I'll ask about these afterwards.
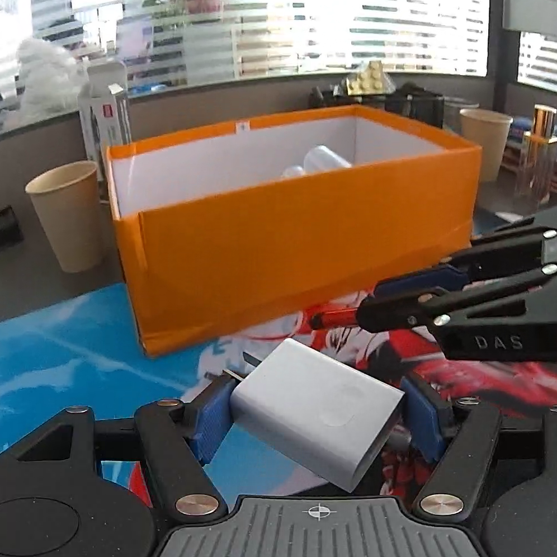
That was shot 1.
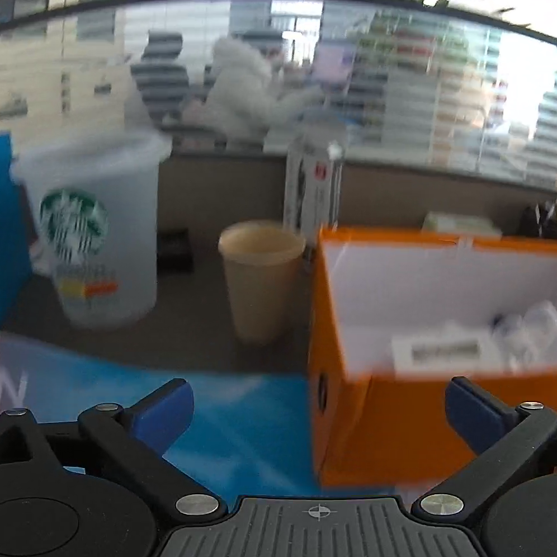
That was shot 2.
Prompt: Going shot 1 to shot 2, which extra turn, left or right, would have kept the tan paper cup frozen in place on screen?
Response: Right.

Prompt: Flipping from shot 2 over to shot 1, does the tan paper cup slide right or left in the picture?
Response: Left.

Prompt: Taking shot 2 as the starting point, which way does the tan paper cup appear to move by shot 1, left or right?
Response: Left.

